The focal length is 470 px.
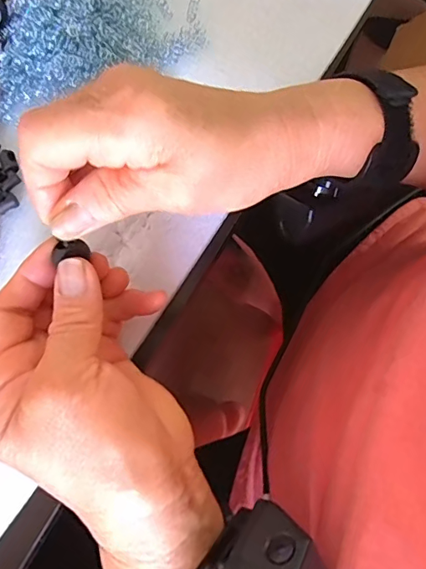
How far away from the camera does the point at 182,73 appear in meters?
0.298

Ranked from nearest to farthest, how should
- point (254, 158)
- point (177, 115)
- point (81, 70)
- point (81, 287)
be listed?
point (177, 115) < point (254, 158) < point (81, 287) < point (81, 70)

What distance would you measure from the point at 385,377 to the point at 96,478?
142 millimetres

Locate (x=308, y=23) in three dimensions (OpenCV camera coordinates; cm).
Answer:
(6.5, -17.9, 30.1)

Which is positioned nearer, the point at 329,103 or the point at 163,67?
the point at 329,103

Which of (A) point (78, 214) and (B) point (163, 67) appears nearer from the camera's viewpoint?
(A) point (78, 214)

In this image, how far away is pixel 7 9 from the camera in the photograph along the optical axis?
29.3 cm

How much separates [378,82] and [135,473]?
0.208 meters

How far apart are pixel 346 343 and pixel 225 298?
0.638 meters

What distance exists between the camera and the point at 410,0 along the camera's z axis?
1012 mm

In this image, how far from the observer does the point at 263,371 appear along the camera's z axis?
3.309 feet

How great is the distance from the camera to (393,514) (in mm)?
199

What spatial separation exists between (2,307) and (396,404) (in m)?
0.187

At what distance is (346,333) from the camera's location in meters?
0.333

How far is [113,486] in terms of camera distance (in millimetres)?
192

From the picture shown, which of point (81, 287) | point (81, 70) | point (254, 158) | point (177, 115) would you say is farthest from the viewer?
point (81, 70)

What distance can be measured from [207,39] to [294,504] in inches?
11.50

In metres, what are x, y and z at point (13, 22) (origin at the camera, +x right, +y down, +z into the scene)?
(-0.128, -0.168, 0.288)

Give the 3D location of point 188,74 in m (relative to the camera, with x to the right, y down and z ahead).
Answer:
(-0.016, -0.140, 0.299)

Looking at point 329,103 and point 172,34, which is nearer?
point 329,103

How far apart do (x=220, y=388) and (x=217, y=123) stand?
0.891 metres

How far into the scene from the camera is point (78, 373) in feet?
0.645

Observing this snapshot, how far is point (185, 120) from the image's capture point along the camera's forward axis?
6.81 inches
